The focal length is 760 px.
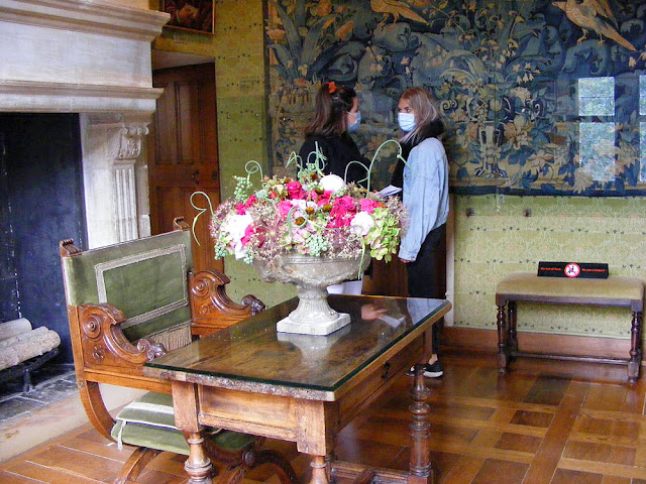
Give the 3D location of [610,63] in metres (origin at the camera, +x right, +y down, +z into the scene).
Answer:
(1.84, -1.15, 4.88)

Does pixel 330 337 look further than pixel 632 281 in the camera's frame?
No

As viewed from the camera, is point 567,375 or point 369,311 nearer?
point 369,311

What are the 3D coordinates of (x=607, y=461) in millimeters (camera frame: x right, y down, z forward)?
(1318, 1019, 3527)

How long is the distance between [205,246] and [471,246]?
2.36 metres

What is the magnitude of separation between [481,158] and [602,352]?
1538mm

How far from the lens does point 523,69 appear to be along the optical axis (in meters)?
5.07

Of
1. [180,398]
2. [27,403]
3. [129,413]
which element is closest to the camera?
[180,398]

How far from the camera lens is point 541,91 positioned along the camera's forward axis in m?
5.04

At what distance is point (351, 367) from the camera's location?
232 centimetres

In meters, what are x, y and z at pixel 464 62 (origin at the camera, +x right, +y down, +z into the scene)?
(0.97, -1.23, 5.20)

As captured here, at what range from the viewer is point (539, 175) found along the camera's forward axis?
5.10 meters

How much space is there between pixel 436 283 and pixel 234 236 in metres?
2.33

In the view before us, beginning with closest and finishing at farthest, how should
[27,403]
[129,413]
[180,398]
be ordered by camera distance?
[180,398]
[129,413]
[27,403]

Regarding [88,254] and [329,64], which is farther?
[329,64]

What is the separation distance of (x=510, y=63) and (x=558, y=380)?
210 cm

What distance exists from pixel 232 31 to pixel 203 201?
4.77ft

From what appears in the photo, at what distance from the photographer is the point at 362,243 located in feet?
8.56

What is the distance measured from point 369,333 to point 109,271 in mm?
1091

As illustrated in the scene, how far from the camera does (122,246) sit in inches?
123

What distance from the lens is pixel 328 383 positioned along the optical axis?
2.18 meters

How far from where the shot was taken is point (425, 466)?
3.19 m

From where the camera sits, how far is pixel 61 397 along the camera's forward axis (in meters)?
4.34
